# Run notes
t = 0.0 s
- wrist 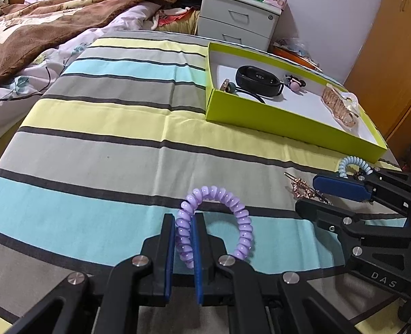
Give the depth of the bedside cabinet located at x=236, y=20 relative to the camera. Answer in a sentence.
The bedside cabinet located at x=236, y=20 sits 83.9 centimeters from the camera.
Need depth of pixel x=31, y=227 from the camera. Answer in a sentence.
In this image, the depth of pixel x=31, y=227 is roughly 9.8 centimeters.
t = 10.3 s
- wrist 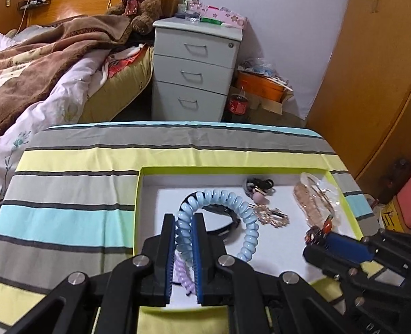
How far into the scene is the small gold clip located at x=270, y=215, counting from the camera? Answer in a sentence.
From the lens, the small gold clip located at x=270, y=215 is about 24.5 centimeters away.
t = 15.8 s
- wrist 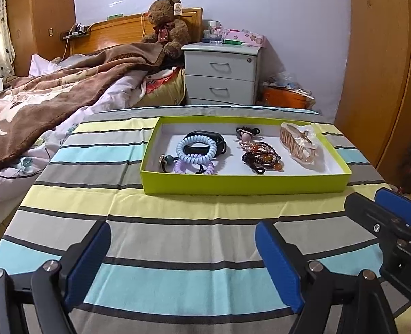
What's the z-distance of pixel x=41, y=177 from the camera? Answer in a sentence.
The range from the camera to pixel x=41, y=177 is 24.9 centimeters.
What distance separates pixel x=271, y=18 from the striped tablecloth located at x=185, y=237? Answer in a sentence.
Measured in 3D, the distance from pixel x=271, y=18 to the striped tablecloth located at x=185, y=237 is 148.1 centimeters.
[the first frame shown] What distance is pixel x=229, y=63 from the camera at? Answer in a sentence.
From the lens, pixel x=229, y=63 is about 28.9 centimeters away.
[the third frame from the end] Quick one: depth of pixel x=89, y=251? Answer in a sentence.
The distance between the lens and pixel x=89, y=251 is 10.4 centimeters.
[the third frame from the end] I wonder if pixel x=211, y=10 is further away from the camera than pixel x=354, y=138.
yes
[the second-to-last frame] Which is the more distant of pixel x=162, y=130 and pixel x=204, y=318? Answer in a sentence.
Comparing pixel x=204, y=318 and pixel x=162, y=130, the more distant object is pixel x=162, y=130.
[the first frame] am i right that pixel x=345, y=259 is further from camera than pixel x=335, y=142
no
